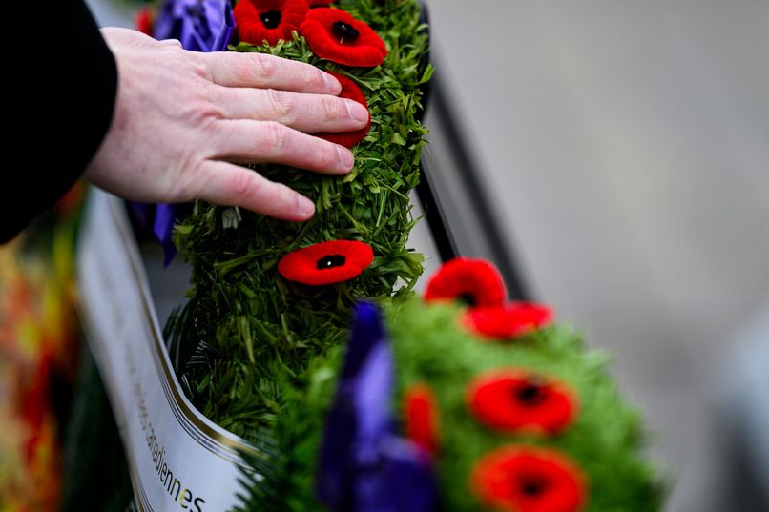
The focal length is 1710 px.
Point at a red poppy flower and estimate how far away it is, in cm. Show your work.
Position in the image: (521, 402)
Opposite edges: (466, 395), (577, 409)
Span in the image = √((577 - 466)² + (409 - 395)²) = 112 px
True span ≈ 5.0 cm
Depth = focal length · true span / span in the image = 1710 · 5.0 / 112 = 76.3 cm
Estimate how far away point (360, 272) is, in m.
0.92
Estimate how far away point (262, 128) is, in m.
0.93
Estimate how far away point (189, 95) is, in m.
0.95
